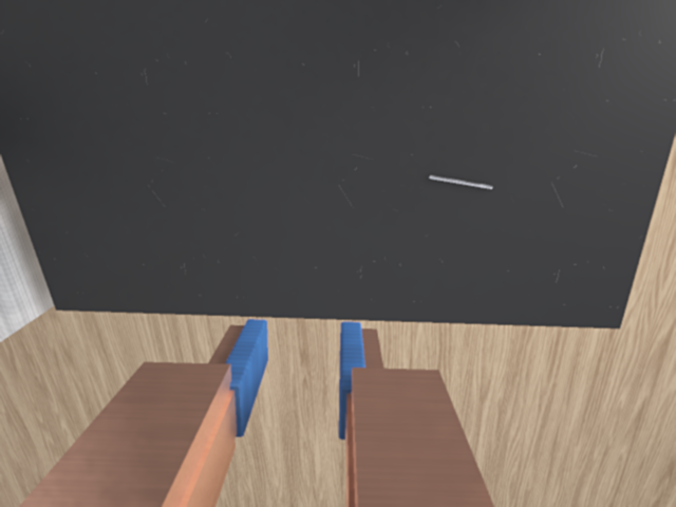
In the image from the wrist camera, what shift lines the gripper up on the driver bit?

0.123 m to the right, 0.015 m up

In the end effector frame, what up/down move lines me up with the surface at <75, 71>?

0.117 m up

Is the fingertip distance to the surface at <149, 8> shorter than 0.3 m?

no

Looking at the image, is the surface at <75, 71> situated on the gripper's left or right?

left

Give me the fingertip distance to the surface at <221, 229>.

0.337 m

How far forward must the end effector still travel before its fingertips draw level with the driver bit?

0.278 m

